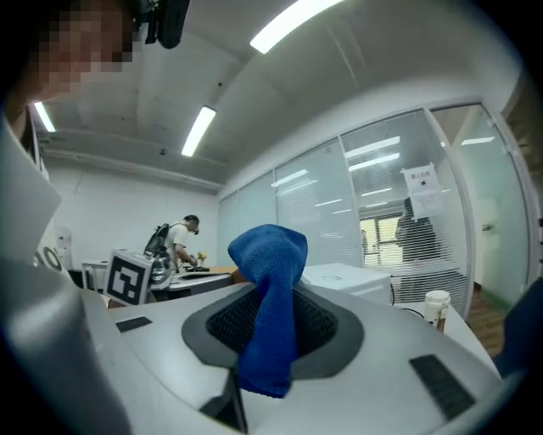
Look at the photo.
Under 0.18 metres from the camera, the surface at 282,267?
Yes
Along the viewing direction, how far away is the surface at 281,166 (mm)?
About 1886 millimetres
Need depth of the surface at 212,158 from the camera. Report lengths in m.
About 2.703 metres
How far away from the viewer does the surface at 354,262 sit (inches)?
About 42.7 inches
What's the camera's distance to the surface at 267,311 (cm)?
About 8.3 centimetres
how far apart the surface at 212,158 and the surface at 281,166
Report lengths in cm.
About 186.1 centimetres
